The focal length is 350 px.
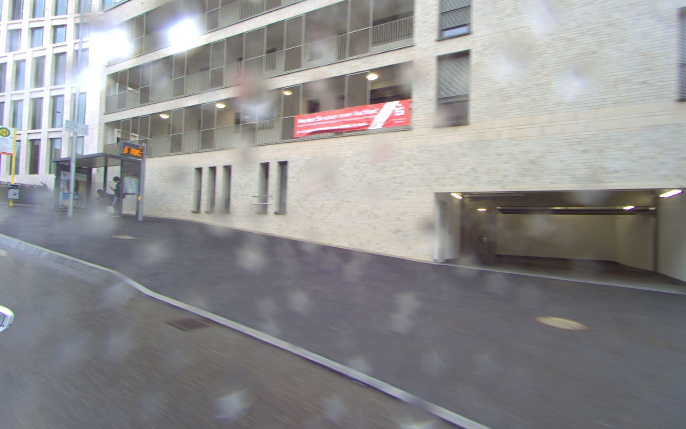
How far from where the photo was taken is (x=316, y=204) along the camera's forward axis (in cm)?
1407

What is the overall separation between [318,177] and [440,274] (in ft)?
21.7

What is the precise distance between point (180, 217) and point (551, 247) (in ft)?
69.4

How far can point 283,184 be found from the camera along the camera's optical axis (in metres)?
15.6

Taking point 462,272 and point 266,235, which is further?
point 266,235

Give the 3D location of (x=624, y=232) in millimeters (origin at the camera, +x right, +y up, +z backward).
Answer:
(14182, -406, -17902)

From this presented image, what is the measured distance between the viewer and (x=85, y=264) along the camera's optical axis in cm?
680

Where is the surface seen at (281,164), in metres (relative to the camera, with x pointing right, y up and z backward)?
(-2.73, 2.47, -15.31)

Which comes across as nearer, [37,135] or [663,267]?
[663,267]

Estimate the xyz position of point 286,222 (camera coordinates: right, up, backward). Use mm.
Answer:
(-2467, 73, -14816)

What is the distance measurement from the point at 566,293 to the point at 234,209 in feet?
43.5

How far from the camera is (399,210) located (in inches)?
490

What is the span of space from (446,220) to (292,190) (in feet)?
20.8

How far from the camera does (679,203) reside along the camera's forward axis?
11034mm

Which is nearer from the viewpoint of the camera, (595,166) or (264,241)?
(595,166)

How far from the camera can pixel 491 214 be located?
15.6 metres

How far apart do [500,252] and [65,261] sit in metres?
22.0

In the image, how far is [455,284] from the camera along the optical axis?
847 centimetres

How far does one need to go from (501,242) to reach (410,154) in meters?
13.3

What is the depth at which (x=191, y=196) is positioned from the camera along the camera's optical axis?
1769 cm

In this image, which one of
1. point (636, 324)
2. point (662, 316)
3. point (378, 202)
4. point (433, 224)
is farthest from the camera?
point (378, 202)

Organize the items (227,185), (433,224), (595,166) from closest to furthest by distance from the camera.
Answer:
1. (595,166)
2. (433,224)
3. (227,185)

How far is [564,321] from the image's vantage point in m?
6.08
